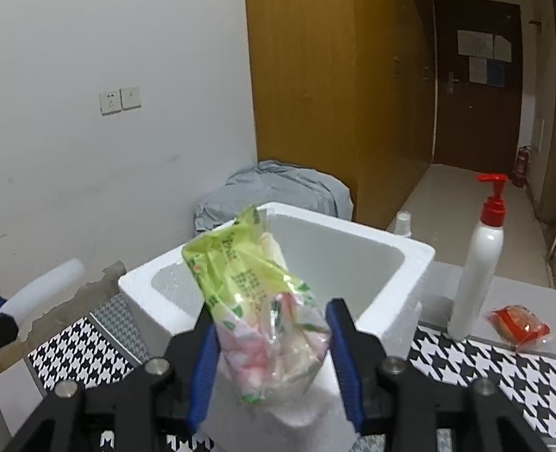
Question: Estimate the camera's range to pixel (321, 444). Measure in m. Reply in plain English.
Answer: Estimated at 0.13 m.

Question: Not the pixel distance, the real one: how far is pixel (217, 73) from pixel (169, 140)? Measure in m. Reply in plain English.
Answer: I get 0.41 m.

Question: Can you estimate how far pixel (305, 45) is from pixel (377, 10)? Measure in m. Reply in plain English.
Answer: Around 0.47 m.

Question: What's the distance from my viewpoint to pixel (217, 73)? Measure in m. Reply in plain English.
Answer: That's 1.35 m.

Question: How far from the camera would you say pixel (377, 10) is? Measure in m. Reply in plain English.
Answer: About 1.30 m.

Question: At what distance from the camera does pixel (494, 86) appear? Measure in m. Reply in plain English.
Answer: It's roughly 2.66 m from the lens.

